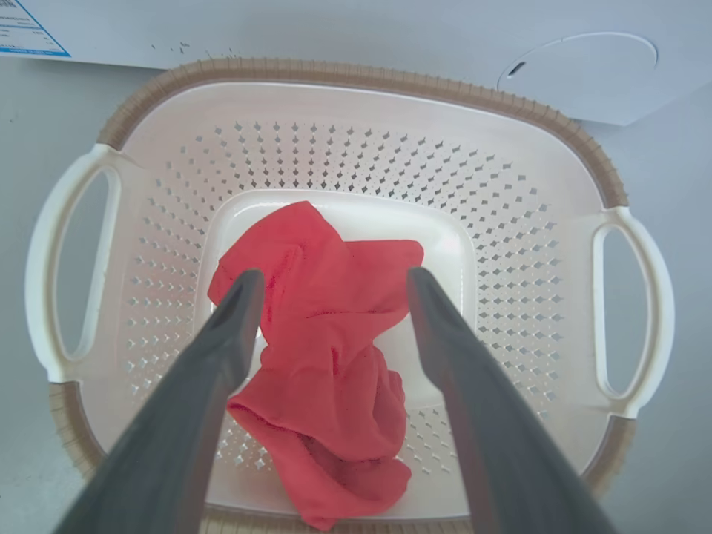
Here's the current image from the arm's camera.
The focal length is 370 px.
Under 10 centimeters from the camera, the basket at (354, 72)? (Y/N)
N.

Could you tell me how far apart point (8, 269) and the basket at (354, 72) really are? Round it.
It's about 35 centimeters.

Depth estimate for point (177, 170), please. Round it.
It's roughly 24 centimeters from the lens.

